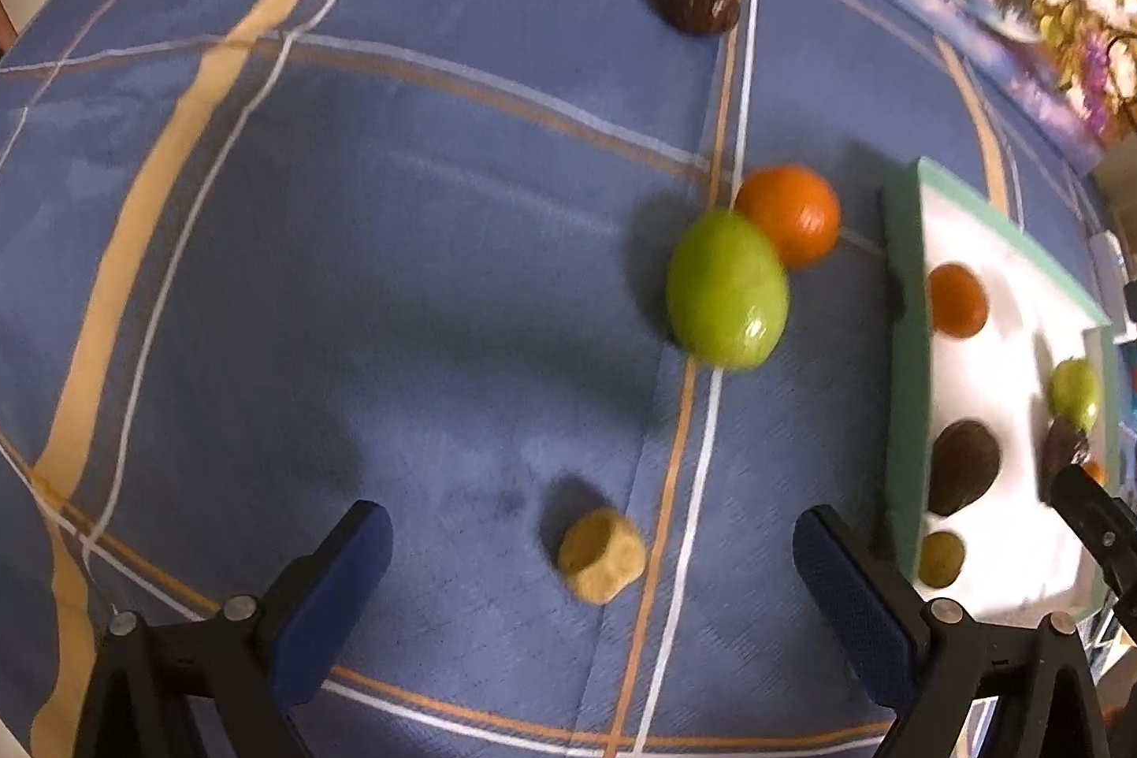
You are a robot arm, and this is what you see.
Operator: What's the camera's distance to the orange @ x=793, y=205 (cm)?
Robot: About 13.9 cm
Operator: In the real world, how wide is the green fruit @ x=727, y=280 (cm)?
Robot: About 3.8 cm
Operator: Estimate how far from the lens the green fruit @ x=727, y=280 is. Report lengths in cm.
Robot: About 12.8 cm
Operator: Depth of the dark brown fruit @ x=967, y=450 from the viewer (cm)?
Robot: About 14.3 cm
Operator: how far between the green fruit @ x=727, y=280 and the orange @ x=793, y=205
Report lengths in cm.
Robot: About 4.0 cm
